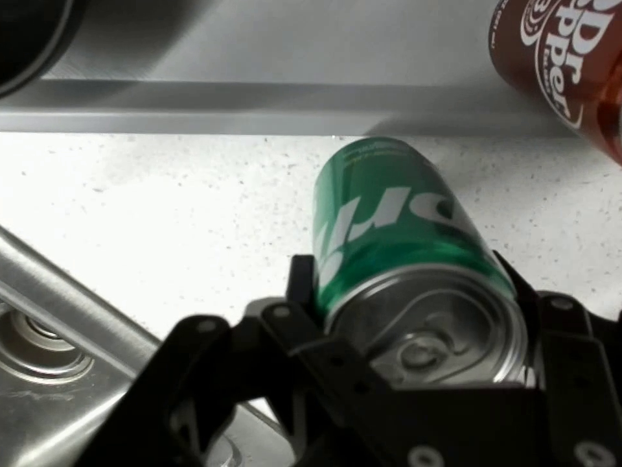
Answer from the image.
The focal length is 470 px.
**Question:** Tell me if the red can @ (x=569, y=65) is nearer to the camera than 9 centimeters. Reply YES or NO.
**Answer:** NO

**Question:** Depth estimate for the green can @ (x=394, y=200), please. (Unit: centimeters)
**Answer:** Approx. 15.1 centimeters

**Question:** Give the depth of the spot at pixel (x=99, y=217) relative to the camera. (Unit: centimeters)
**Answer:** Approx. 25.9 centimeters

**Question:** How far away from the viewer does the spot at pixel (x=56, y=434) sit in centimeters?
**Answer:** Approx. 54.5 centimeters

